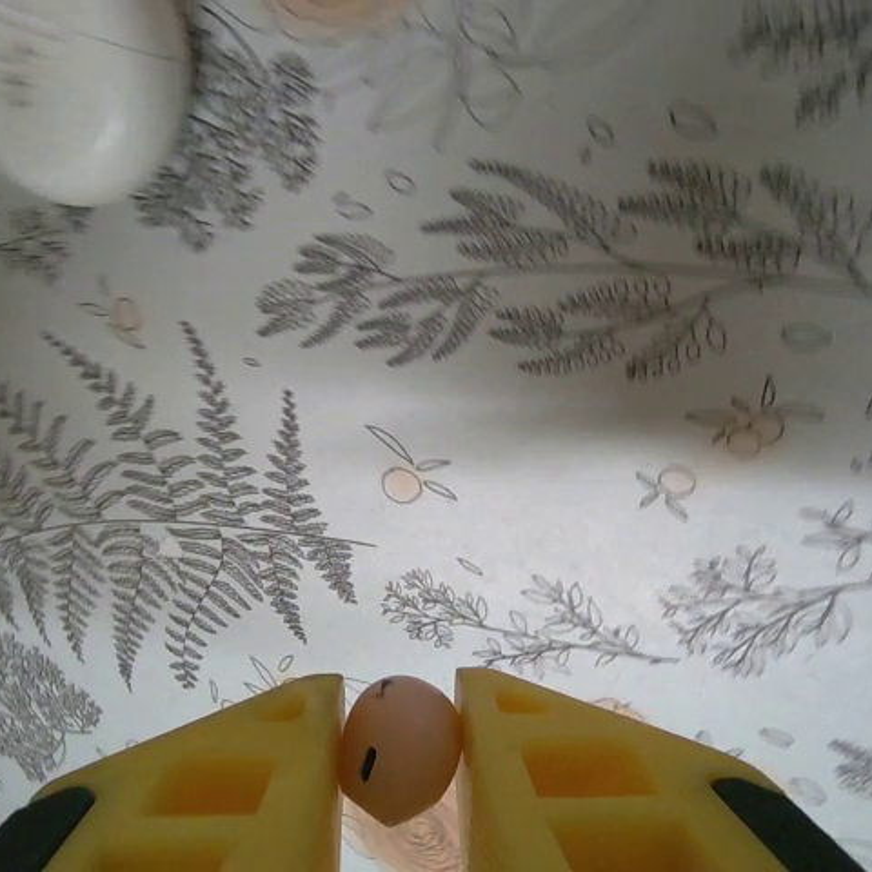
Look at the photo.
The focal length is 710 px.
Operator: If a point cloud filter discards everything nearer than a cutoff distance, which of the disc or the small peach oval earbud at (400, 745) could survive while the other is cut?
Robot: the disc
Operator: Suppose the small peach oval earbud at (400, 745) stays put and the disc is blown away from it. Would the disc drift to the right in the photo?
Robot: no
Operator: Reading the image from right to left, which do you come to first, the small peach oval earbud at (400, 745) or the disc?
Robot: the small peach oval earbud
Operator: Suppose someone stood far beyond both objects, looking straight back toward the camera. Which would be farther from them, the disc or the small peach oval earbud at (400, 745)?
Robot: the small peach oval earbud
